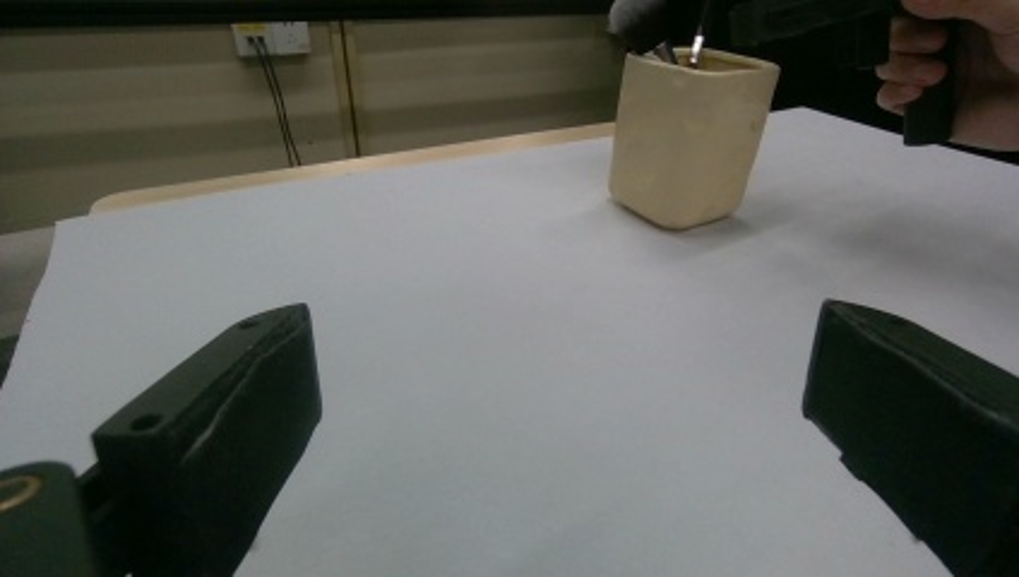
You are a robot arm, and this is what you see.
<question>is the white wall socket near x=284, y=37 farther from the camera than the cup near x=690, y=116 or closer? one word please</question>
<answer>farther</answer>
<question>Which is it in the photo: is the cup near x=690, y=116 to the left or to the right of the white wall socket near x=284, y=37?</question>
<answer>right</answer>
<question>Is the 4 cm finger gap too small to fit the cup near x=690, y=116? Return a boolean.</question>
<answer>true</answer>
